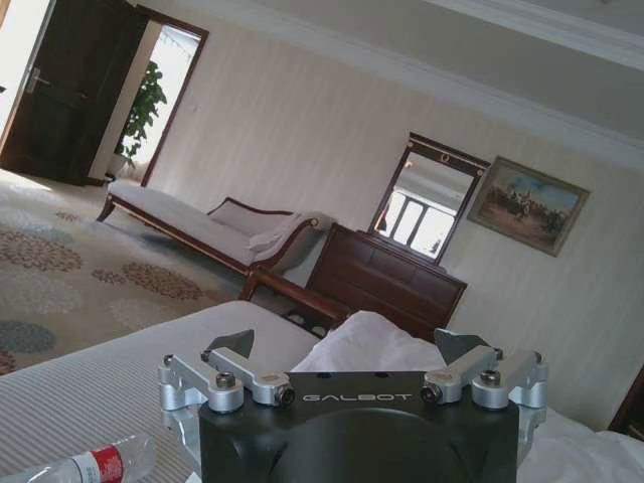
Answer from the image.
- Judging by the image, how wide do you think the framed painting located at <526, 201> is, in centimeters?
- That'd be about 81.7 centimeters.
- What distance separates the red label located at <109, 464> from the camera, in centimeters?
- 55.4 centimeters.
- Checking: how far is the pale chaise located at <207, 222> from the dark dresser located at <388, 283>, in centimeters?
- Looks like 169.9 centimeters.
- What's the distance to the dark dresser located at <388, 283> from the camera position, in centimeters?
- I'd say 320.1 centimeters.
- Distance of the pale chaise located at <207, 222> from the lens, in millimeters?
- Depth: 3588 millimeters.
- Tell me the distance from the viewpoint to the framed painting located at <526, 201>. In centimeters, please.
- 340.5 centimeters or so.
